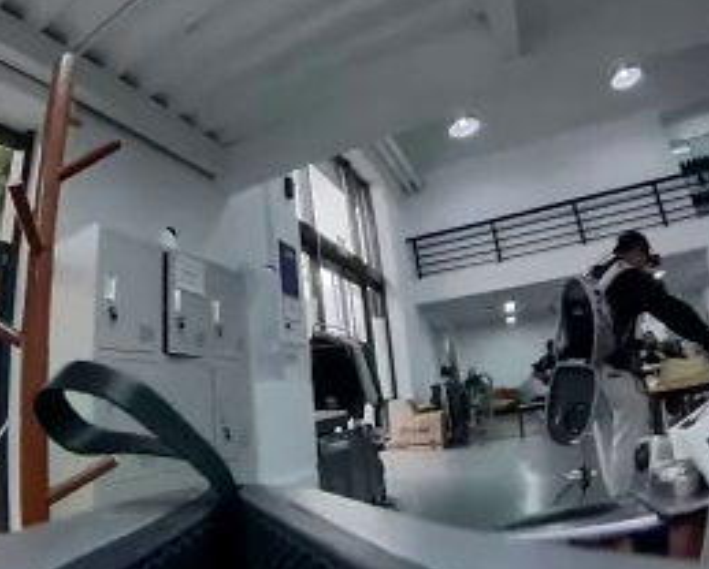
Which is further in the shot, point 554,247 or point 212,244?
point 554,247

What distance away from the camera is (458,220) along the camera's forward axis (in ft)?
22.588

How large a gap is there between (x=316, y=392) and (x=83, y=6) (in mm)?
3392

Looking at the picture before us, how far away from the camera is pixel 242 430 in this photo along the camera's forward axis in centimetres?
179.9

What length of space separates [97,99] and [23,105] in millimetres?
386

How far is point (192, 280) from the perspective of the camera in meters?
1.661

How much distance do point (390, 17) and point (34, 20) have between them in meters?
1.757

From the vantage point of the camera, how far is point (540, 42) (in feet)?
6.945

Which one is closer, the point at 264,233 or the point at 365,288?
the point at 264,233

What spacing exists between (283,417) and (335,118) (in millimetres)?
1798

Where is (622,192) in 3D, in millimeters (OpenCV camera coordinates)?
(4355, -1427, 6410)

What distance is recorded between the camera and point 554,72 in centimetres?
208.2

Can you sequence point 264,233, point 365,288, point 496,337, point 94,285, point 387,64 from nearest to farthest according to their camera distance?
point 94,285, point 387,64, point 264,233, point 365,288, point 496,337

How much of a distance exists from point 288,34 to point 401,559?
90.85 inches

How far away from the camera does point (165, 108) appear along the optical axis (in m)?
2.240

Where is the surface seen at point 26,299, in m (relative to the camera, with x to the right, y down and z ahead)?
(-0.357, 0.017, 0.362)

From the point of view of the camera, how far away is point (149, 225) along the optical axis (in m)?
2.116

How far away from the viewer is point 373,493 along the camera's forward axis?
10.101ft

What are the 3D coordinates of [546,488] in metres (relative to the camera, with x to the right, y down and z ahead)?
(1.610, 1.612, 3.187)

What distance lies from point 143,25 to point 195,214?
122.5 cm

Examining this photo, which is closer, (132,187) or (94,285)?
(94,285)

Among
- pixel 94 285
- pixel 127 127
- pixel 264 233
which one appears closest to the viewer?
pixel 94 285

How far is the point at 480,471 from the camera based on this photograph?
406.3cm
